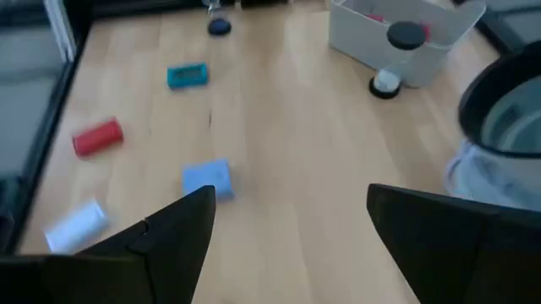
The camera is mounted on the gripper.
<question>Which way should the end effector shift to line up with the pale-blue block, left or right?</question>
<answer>Left</answer>
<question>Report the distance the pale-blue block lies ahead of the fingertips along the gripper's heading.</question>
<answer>Roughly 205 mm</answer>
